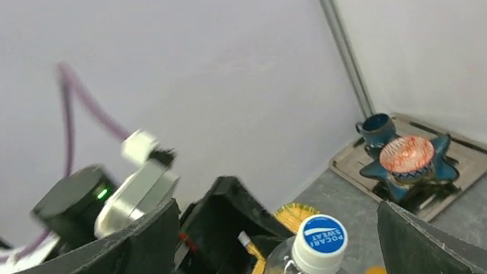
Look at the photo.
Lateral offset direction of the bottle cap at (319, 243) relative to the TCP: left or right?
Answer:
right
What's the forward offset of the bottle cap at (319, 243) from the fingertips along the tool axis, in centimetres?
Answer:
1.6 cm
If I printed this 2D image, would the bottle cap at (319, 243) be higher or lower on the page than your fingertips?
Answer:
lower
